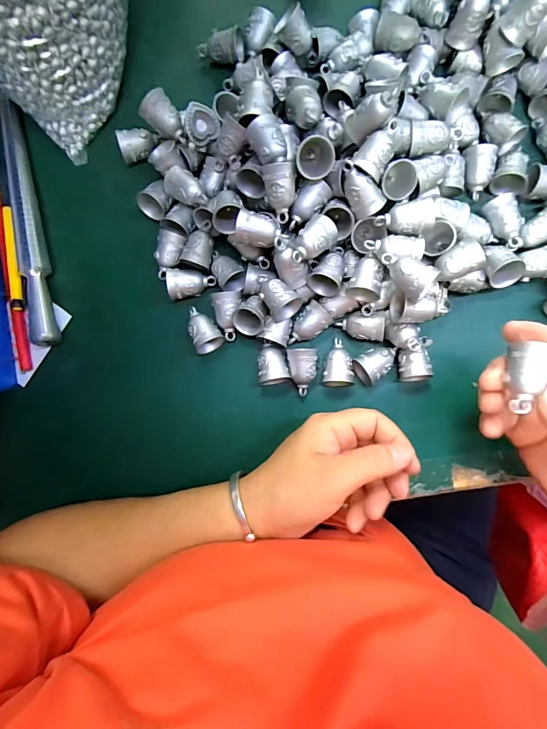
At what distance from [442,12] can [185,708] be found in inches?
17.58

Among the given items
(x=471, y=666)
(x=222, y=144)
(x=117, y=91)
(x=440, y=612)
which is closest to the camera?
(x=471, y=666)

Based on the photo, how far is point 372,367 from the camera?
27.5 cm

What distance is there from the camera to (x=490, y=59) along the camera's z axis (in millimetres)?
276

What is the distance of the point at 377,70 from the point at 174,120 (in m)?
0.15

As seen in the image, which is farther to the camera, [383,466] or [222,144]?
[222,144]

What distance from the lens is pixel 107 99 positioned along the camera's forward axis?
0.999ft

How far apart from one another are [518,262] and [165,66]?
324 millimetres

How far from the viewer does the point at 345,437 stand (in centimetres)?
24.0

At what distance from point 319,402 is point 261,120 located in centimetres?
20.5

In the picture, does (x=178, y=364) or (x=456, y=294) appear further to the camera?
(x=178, y=364)

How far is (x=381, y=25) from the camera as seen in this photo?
28.0 cm

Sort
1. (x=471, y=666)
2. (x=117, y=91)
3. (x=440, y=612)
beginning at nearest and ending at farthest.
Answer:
(x=471, y=666)
(x=440, y=612)
(x=117, y=91)

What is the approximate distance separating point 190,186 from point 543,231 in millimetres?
266

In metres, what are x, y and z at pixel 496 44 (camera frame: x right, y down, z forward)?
(0.160, -0.230, 0.267)

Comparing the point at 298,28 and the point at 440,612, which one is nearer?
the point at 440,612

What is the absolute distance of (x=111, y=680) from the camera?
149 mm

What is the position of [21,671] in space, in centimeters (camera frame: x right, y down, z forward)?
(-10.8, 13.1, 15.9)

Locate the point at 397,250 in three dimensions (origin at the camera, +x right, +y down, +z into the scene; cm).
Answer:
(8.3, -7.7, 25.1)

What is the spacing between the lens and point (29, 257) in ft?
0.98

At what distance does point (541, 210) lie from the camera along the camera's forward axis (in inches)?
11.07

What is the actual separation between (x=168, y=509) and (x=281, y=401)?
114 mm

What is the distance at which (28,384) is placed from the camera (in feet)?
1.03
